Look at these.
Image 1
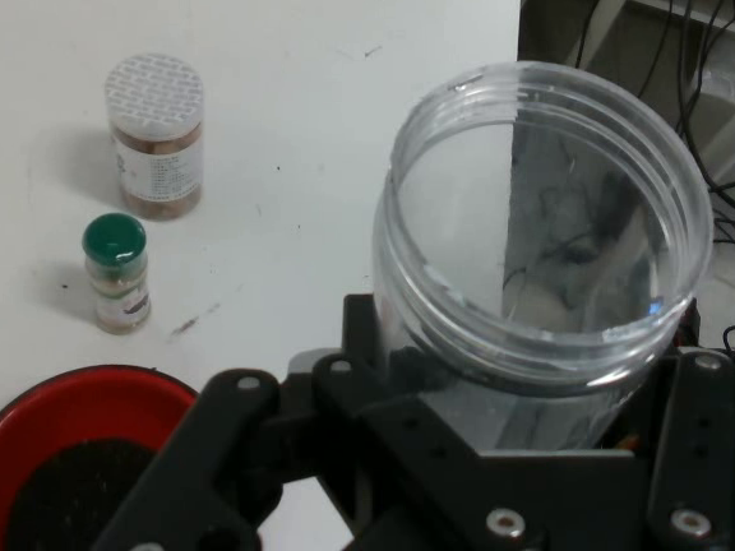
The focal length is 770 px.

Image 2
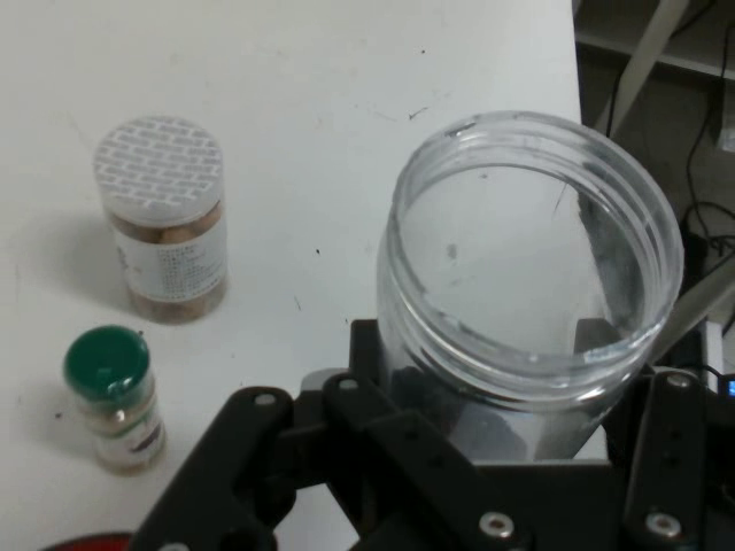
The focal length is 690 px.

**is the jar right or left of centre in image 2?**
left

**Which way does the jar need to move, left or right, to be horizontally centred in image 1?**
right

